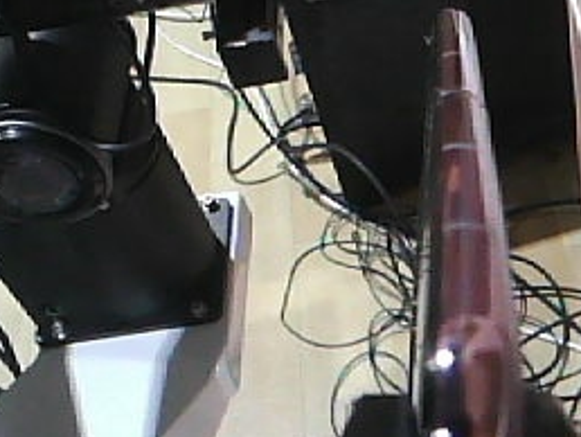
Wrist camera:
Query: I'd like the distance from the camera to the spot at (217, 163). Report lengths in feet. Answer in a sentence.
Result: In camera coordinates, the spot at (217, 163) has a depth of 5.7 ft.
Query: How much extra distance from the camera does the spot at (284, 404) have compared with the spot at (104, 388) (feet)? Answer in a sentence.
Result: The depth of the spot at (284, 404) exceeds that of the spot at (104, 388) by 2.9 ft.
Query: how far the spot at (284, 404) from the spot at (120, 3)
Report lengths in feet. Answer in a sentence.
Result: A straight line from the spot at (284, 404) to the spot at (120, 3) would be 3.4 ft long.
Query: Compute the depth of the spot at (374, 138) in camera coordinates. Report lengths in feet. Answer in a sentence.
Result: Looking through the camera, the spot at (374, 138) is about 4.9 ft away.
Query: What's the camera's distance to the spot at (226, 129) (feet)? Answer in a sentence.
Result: In this image, the depth of the spot at (226, 129) is roughly 5.8 ft.
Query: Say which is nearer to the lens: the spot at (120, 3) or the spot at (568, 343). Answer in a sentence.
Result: Looking at the spot at (120, 3) and the spot at (568, 343), the camera sits closer to the spot at (120, 3).
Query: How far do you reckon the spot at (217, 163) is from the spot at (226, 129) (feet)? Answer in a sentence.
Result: The spot at (226, 129) lies at a distance from the spot at (217, 163) of about 0.2 ft.
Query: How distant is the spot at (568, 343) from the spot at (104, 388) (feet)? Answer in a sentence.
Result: Between the spot at (104, 388) and the spot at (568, 343), the distance is 3.0 ft.
